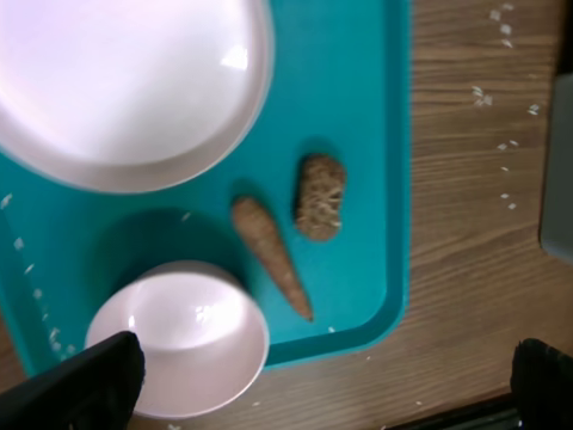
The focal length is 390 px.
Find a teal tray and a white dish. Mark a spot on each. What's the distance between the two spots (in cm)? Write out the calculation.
Teal tray: at (69, 240), depth ≈ 27.4 cm
White dish: at (193, 318), depth ≈ 30.5 cm
Difference in the image plane ≈ 10.1 cm
Depth difference = 30.5 − 27.4 = 3.1 cm
Total distance = √(difference in the image plane² + depth difference²) = √(10.1² + 3.1²) = 10.6 cm
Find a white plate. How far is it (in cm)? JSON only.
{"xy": [111, 87], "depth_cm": 24.9}
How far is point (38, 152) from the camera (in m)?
0.245
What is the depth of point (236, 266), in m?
0.310
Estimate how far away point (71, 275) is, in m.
0.282
